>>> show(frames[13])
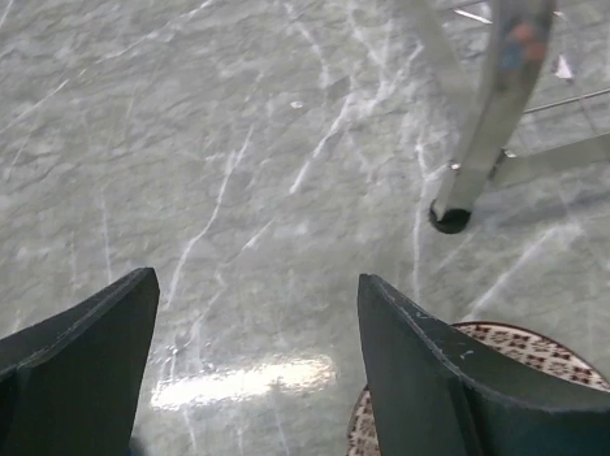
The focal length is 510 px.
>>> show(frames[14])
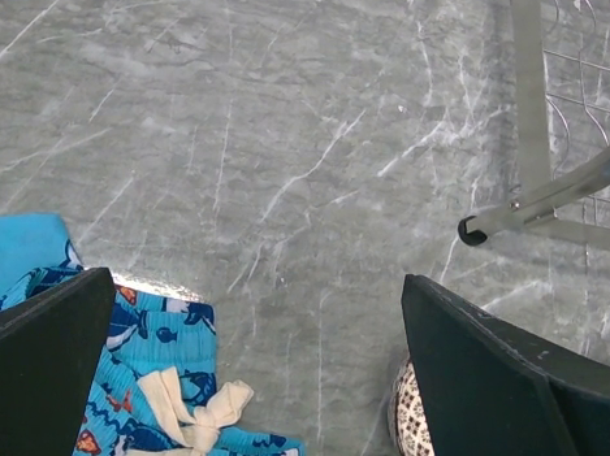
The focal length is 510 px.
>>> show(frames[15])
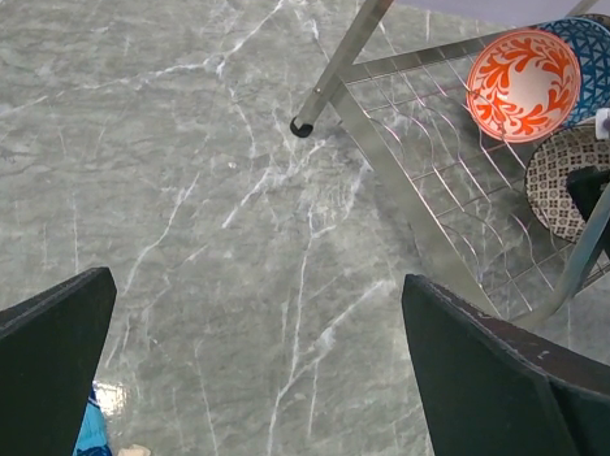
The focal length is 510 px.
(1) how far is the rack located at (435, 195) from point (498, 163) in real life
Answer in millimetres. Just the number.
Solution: 114
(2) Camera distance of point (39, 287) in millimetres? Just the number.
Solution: 369
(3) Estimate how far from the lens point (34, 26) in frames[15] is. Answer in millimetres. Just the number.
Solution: 466
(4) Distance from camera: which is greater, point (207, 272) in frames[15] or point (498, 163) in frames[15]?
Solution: point (498, 163) in frames[15]
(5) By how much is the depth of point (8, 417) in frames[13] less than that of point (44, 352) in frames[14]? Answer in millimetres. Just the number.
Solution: 37
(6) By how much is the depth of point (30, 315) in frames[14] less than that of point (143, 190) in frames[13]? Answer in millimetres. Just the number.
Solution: 229
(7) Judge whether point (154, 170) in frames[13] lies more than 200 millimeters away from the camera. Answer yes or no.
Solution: Yes
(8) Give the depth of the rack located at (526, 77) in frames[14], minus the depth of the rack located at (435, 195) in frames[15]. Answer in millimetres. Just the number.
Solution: -160
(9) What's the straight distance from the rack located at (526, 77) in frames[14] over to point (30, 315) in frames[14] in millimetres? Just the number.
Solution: 391
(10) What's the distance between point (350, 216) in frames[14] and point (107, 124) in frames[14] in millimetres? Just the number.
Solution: 188
